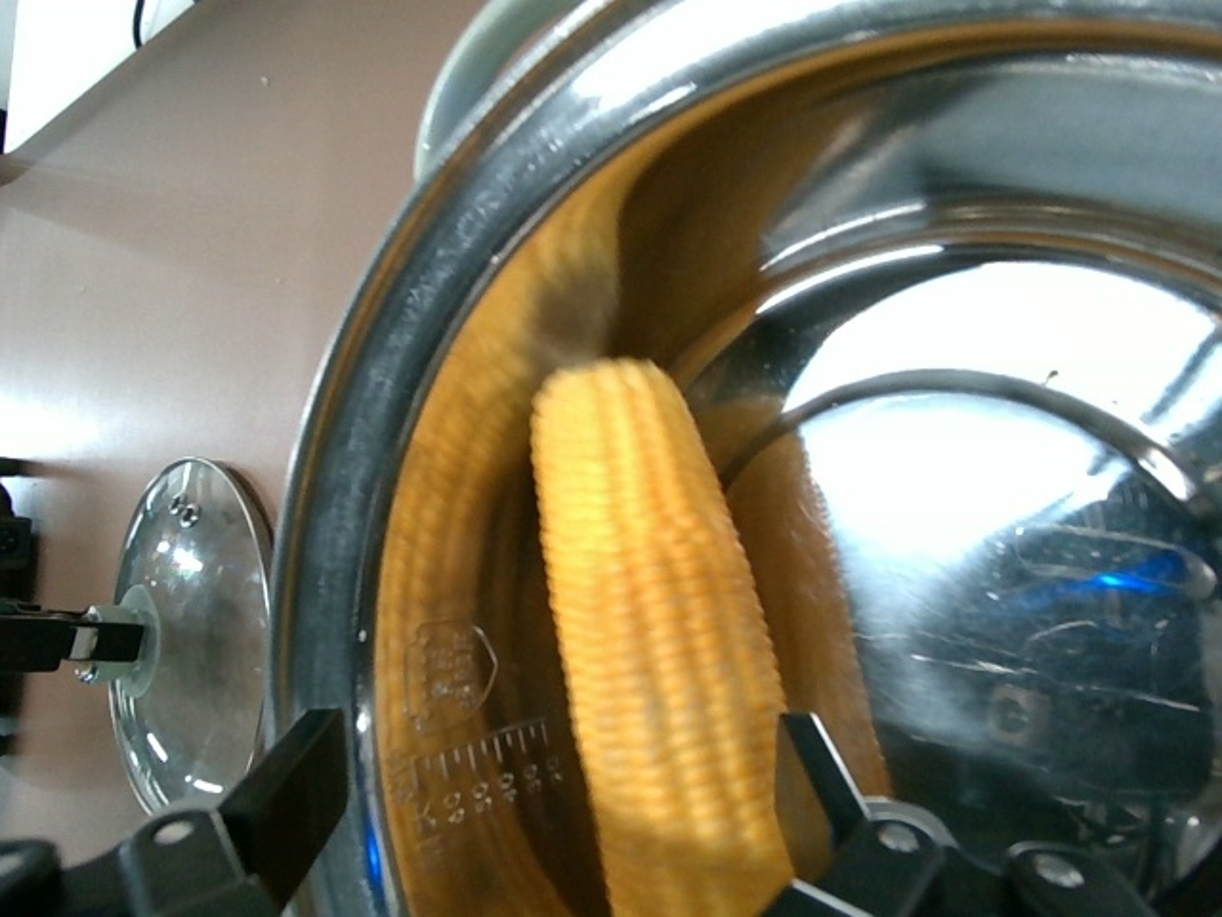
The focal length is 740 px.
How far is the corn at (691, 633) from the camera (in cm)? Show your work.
Real size ≈ 4.8 cm
Endpoints: (564, 660), (762, 619)
Apparent size = √((762 - 564)² + (660 - 619)²) = 202 px
Depth = focal length · real size / apparent size = 740 · 4.8 / 202 = 17.6 cm
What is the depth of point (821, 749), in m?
0.130
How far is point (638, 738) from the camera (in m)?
0.162
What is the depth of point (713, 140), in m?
0.151
